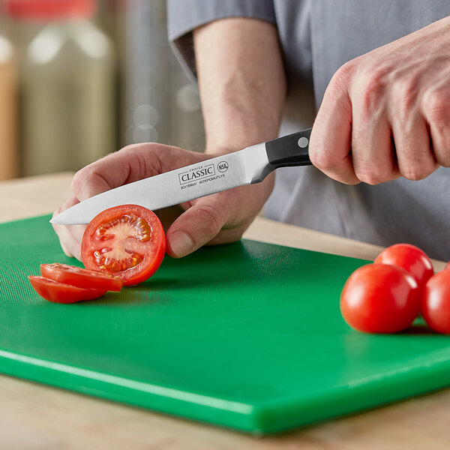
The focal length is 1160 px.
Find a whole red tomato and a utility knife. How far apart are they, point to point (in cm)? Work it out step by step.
Whole red tomato: at (380, 299), depth ≈ 65.4 cm
Utility knife: at (196, 178), depth ≈ 80.2 cm
Gap across the image ≈ 13.1 cm
Depth gap = 80.2 - 65.4 = 14.8 cm
Distance = sqrt(gap across the image^2 + depth gap^2) = sqrt(13.1^2 + 14.8^2) = 19.8 cm
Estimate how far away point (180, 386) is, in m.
0.60
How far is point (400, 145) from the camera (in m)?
0.72
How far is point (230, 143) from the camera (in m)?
0.95
